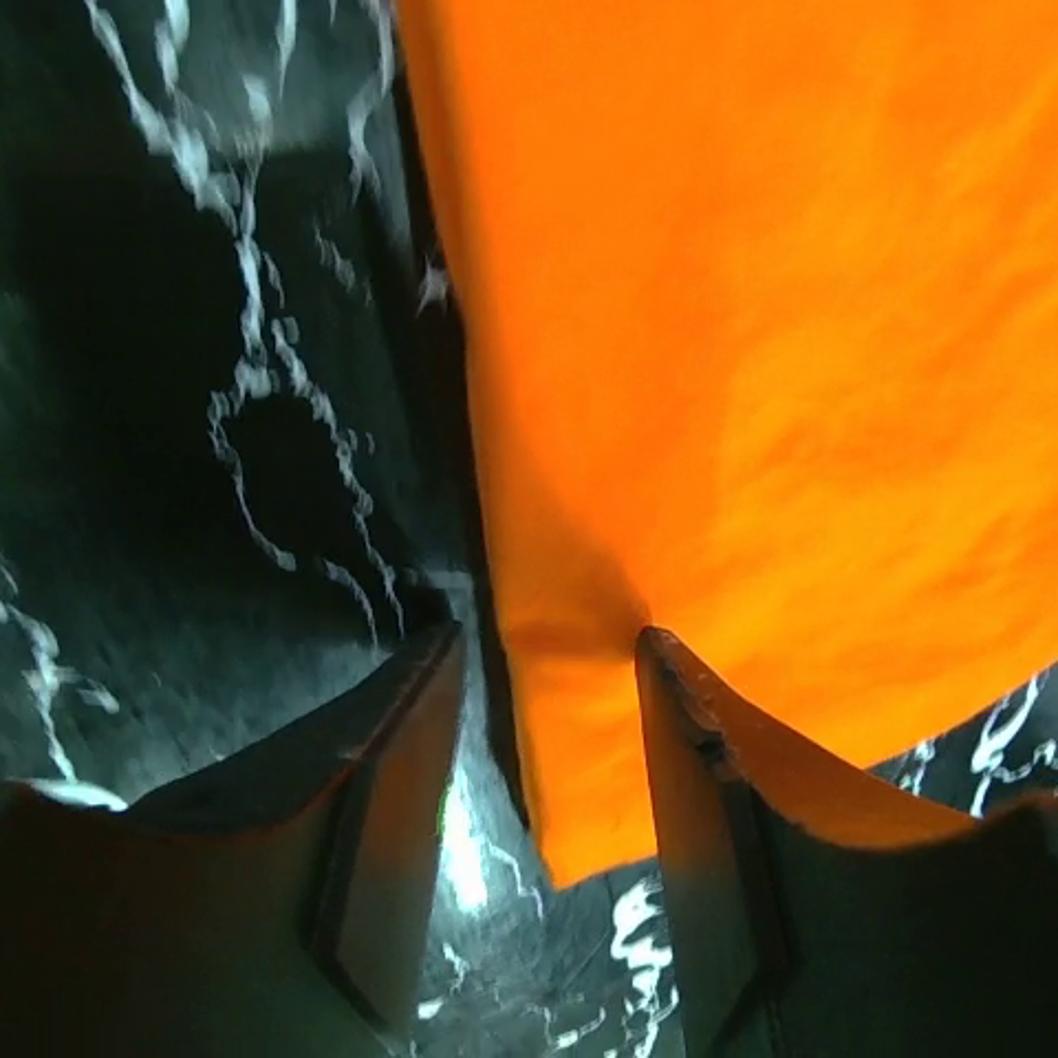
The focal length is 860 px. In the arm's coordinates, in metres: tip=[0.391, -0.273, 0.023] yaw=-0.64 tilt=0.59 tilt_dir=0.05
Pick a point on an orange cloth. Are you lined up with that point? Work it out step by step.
Orange cloth: pixel (856, 298)
Spot straight below the gripper: (543, 648)
Error right in the picture ≈ 0.053 m
Error up in the picture ≈ 0.057 m
Picture right, in the arm's axes = (cos(yaw), sin(yaw)) = (cos(-0.64), sin(-0.64)) = (0.802, -0.597)
Picture up, in the arm's axes = (-sin(yaw), cos(yaw)) = (0.597, 0.802)
Move = error right × picture right + error up × picture up = 0.053 × (0.802, -0.597) + 0.057 × (0.597, 0.802) = (0.077, 0.014) m
Target = tip + move = (0.391, -0.273) + (0.077, 0.014) = (0.468, -0.259) m
Length of the move = √(0.077² + 0.014²) = 0.078 m
Lined up (within 0.02 m)? 0.078 ≥ 0.02, so no
